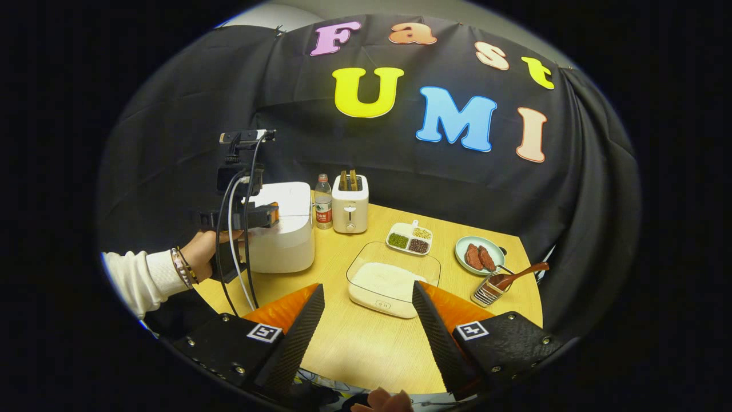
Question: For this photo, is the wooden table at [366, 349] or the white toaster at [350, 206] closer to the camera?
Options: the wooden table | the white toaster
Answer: the wooden table

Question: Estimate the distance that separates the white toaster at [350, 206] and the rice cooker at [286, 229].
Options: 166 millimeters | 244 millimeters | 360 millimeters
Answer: 244 millimeters

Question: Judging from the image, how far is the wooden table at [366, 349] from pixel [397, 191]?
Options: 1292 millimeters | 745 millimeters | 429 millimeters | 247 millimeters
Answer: 745 millimeters

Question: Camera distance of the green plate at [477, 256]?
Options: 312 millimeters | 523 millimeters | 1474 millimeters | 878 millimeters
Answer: 523 millimeters

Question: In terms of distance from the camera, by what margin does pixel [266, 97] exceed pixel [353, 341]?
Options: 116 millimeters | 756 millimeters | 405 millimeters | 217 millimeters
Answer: 405 millimeters

